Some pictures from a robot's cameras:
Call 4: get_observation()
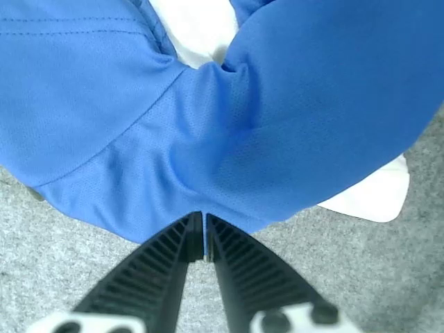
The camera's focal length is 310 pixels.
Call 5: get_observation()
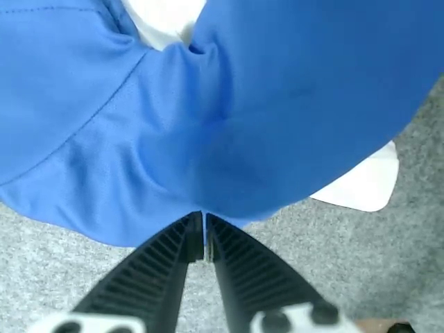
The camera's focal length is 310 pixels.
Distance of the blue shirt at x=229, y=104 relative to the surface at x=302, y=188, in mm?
roughly 45mm
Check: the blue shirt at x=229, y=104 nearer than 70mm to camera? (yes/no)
no
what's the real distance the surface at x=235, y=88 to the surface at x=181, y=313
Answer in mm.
Just about 203mm.
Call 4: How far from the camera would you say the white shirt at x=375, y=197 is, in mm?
Maybe 183mm.
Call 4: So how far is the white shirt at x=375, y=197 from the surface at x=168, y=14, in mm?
Roughly 151mm.
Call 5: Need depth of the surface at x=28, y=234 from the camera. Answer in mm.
224mm.
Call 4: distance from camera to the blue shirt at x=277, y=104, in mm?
125mm.
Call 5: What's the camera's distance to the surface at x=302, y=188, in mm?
I'd estimate 126mm.
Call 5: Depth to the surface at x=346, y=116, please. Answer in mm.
Roughly 122mm from the viewpoint.
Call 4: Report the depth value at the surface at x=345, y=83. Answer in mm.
Close to 127mm.
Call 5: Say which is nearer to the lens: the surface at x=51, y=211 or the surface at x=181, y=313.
The surface at x=51, y=211 is nearer the lens.
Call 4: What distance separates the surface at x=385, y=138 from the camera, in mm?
145mm from the camera.
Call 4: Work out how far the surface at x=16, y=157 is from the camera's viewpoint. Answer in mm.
It's 158mm away.
